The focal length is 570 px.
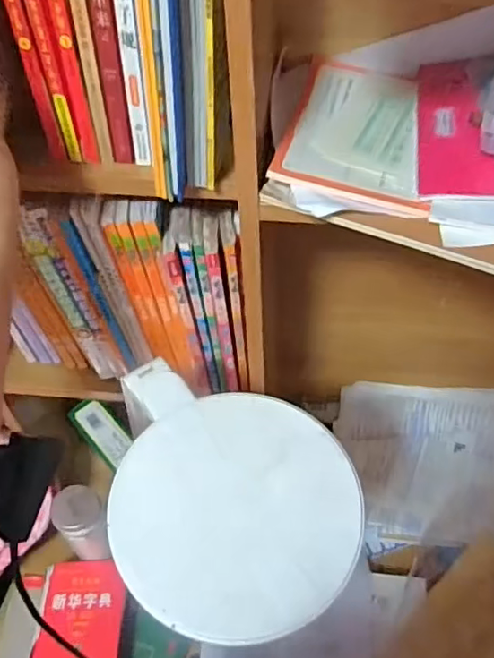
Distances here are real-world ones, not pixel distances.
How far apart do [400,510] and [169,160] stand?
0.597 meters

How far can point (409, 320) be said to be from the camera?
0.769 m

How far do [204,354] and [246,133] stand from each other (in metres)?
0.244

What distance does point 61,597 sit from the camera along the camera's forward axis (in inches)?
27.10

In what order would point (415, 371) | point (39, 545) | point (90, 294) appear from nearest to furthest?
1. point (90, 294)
2. point (39, 545)
3. point (415, 371)

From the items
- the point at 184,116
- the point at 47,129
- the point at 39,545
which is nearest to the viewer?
the point at 184,116

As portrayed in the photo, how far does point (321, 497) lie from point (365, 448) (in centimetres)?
48.5

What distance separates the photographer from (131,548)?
0.364 meters

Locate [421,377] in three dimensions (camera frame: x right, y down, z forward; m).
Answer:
(0.260, 0.073, 0.836)

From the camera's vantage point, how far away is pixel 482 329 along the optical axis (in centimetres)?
75.2

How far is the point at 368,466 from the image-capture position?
830mm

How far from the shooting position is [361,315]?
779 millimetres

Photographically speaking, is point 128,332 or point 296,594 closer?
point 296,594

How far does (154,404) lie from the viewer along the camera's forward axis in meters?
0.427

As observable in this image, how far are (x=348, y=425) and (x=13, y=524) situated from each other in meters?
0.583

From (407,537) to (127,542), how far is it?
51.5 centimetres

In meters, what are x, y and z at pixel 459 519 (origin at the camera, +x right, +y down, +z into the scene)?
(0.302, 0.272, 0.778)

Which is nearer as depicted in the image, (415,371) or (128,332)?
(128,332)

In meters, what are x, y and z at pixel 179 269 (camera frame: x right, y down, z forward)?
(-0.057, -0.049, 0.501)

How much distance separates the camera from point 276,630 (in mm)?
336

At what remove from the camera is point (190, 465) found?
39.6cm

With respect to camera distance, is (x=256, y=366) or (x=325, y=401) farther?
(x=325, y=401)

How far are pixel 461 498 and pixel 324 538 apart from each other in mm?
506
